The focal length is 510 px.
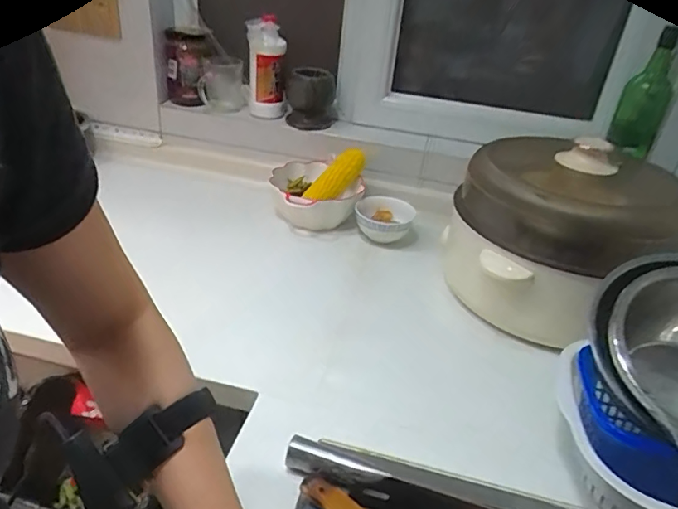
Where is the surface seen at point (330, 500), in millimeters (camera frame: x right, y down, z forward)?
(-9, 244, 508)

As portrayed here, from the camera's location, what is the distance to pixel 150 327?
376 mm

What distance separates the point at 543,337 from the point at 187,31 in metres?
0.870

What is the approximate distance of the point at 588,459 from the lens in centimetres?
49.0

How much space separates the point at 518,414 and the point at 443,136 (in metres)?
0.544

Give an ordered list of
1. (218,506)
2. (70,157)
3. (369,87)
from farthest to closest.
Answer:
(369,87) → (218,506) → (70,157)

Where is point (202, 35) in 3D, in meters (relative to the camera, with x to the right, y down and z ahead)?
(-0.272, -0.437, 1.018)

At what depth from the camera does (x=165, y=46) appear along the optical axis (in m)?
1.024

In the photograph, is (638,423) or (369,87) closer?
(638,423)

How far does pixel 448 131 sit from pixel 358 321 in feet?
1.403

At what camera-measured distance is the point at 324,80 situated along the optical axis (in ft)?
3.266

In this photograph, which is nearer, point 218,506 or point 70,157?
point 70,157

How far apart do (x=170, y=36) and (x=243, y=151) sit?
0.265 m

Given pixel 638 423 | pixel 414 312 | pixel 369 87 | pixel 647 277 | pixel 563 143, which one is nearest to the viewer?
pixel 638 423

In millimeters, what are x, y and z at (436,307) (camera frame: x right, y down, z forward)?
(162, 88, 851)

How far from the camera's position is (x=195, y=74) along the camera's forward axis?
3.384 ft

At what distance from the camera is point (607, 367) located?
0.480 m

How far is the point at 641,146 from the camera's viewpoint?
777 millimetres

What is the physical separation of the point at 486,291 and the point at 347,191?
13.44 inches

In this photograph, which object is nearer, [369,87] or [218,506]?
[218,506]

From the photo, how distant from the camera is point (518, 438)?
822 millimetres

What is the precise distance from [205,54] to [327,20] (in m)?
0.260

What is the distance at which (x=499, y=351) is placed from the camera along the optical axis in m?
0.777
